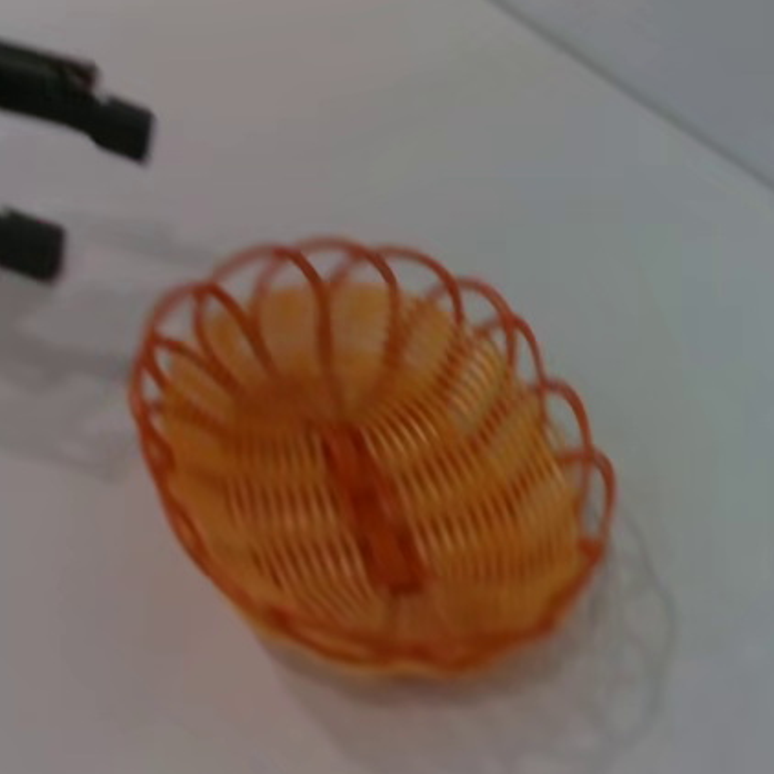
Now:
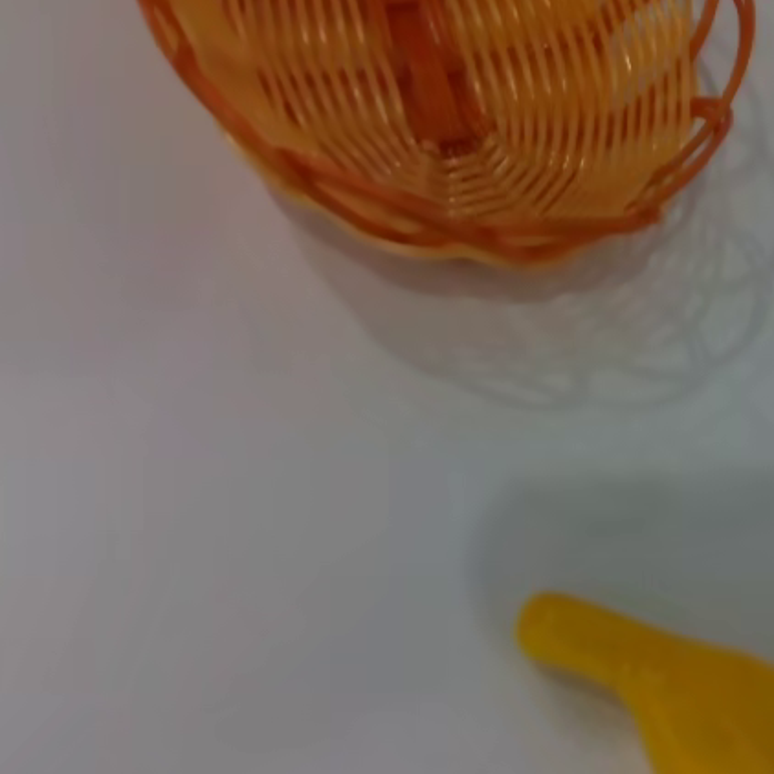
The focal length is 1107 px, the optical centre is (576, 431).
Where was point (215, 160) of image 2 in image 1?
[215, 618]
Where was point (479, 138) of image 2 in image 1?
[422, 583]
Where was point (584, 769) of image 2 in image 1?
out of view
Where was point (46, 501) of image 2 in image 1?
out of view
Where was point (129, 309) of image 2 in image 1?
[141, 741]
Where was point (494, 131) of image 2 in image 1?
[434, 578]
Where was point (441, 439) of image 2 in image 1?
out of view
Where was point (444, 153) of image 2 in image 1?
[394, 596]
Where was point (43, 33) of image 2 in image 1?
[86, 538]
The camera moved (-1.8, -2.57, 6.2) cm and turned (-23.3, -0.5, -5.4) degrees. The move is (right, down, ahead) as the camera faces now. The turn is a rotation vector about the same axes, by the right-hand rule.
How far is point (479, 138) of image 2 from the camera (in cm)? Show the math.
Match in image 1: (422, 583)
Lens distortion: small
Corrected for the turn = (422, 583) rotated by (23.3, 0.5, 5.4) degrees = (435, 110)
Disparity in x = 435 - 479 = -44 px
Pixels from centre = 435 - 576 = -141 px
Depth = (focal length × move right - pixels from centre × move ahead) / disparity = (1107 × (-1.8) - (-141) × 6.2) / (-44) = (-1992.6 - (-874.2)) / (-44) = -1118.4 / (-44) = 25.4 cm
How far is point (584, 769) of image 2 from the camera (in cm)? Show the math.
Match in image 1: out of view, so can't triangulate
Estimated depth ≈ 20.7 cm
